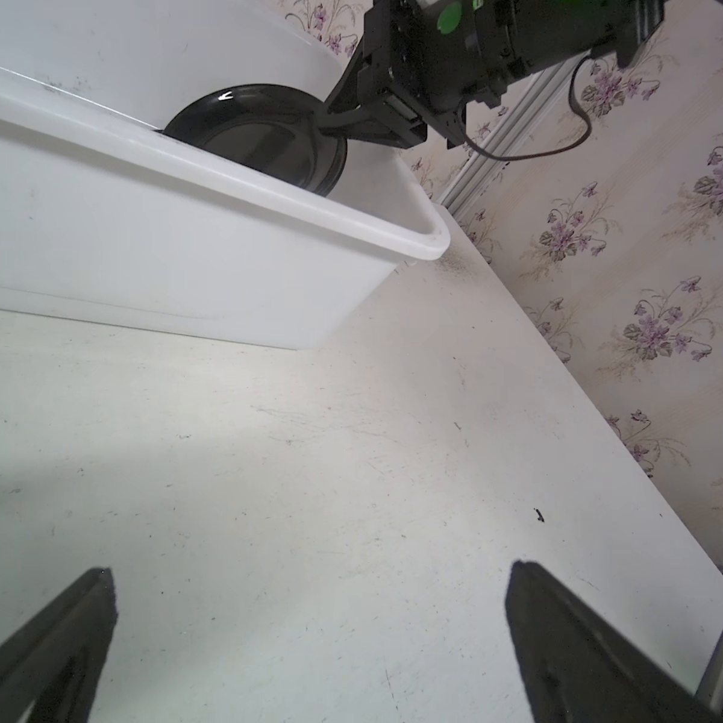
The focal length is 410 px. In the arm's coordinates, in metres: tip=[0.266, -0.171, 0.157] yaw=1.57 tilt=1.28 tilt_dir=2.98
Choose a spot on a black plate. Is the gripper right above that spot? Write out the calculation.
Black plate: pixel (252, 124)
Spot straight below the gripper: (169, 681)
Offset right in the picture ≈ -0.039 m (as if seen from straight overhead; perspective puts the point's pixel right of the landing spot)
Offset up in the picture ≈ 0.343 m
Picture right, in the arm's axes = (cos(yaw), sin(yaw)) = (cos(1.57), sin(1.57)) = (0.001, 1.000)
Picture up, in the arm's axes = (-sin(yaw), cos(yaw)) = (-1.000, 0.001)
Move = offset right × picture right + offset up × picture up = -0.039 × (0.001, 1.000) + 0.343 × (-1.000, 0.001) = (-0.343, -0.039) m
Goal = tip + move = (0.266, -0.171) + (-0.343, -0.039) = (-0.077, -0.210) m
Distance to move = √((-0.343)² + (-0.039)²) = 0.345 m
Lined up (within 0.02 m)? 0.345 ≥ 0.02, so no
